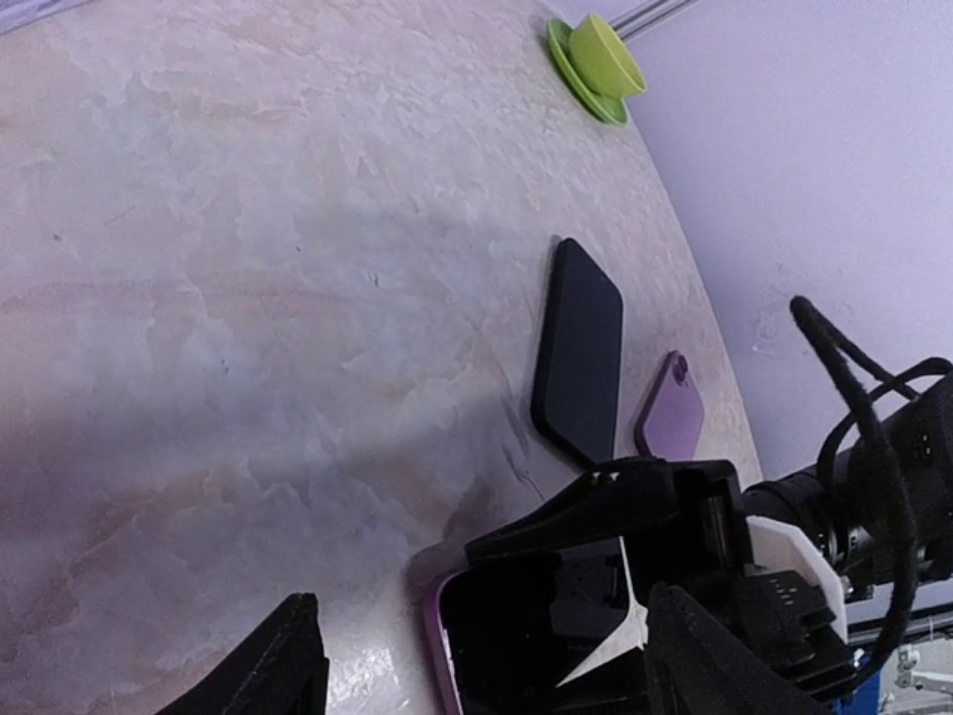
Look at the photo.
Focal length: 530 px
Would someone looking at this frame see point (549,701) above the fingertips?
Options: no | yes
no
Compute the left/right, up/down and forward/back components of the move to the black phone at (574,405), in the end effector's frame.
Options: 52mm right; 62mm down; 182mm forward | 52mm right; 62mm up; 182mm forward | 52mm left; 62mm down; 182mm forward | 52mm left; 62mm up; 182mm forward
52mm right; 62mm down; 182mm forward
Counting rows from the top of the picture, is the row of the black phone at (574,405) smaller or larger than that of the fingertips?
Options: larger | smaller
smaller
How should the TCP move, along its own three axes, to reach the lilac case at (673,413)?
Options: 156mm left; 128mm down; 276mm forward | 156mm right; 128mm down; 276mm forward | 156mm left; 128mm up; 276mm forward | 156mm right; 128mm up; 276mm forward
156mm right; 128mm down; 276mm forward
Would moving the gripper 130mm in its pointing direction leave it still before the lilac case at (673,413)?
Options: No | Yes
Yes
